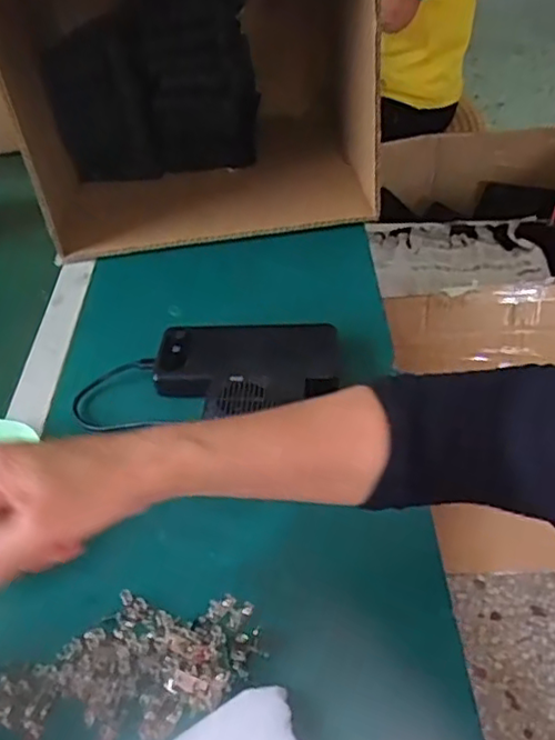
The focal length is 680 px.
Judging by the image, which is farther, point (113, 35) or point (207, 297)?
point (113, 35)

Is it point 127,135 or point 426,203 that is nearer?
point 127,135

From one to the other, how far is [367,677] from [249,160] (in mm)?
669

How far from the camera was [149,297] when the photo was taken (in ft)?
2.259

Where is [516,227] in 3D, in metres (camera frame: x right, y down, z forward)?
(0.439, -0.260, 1.282)

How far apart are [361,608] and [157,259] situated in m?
0.450

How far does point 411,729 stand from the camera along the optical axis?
0.357 meters

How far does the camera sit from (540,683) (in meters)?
1.086

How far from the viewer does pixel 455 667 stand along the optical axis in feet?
1.260

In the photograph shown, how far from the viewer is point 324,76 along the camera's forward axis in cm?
96.8

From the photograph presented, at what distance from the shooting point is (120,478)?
0.327 metres

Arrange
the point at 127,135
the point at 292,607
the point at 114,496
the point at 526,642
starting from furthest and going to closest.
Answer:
1. the point at 526,642
2. the point at 127,135
3. the point at 292,607
4. the point at 114,496

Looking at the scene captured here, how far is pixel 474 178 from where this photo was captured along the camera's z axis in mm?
1284

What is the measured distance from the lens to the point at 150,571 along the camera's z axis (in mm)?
444

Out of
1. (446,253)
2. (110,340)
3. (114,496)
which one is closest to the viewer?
(114,496)

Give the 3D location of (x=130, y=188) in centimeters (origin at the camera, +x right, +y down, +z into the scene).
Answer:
(-17.8, -21.8, 82.6)

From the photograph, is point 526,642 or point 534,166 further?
point 534,166

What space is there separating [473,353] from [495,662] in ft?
1.831

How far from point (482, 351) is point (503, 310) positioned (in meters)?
0.061

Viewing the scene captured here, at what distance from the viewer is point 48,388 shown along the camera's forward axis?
1.939 ft

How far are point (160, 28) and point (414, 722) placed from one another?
0.722 metres

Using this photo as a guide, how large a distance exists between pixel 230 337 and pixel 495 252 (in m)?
0.811

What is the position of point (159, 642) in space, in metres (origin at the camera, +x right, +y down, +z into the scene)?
(-0.073, 0.168, 0.403)
